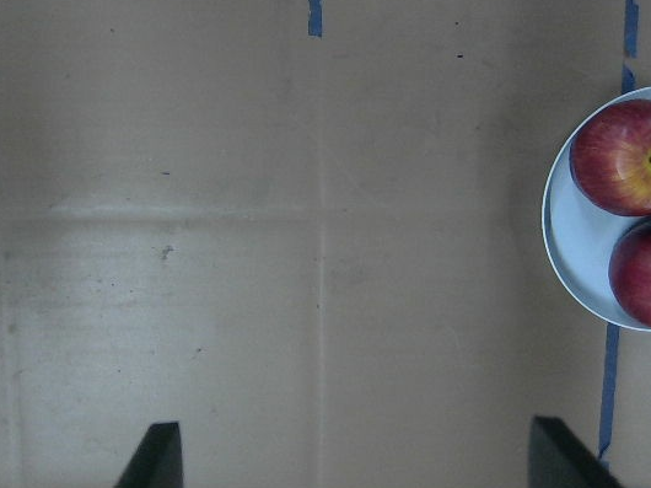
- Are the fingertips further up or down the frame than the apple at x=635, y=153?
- down
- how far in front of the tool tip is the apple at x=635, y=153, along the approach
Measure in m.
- 0.214m
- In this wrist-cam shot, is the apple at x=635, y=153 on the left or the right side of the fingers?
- right
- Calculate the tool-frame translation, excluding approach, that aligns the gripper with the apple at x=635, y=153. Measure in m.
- 0.198m right; 0.087m up
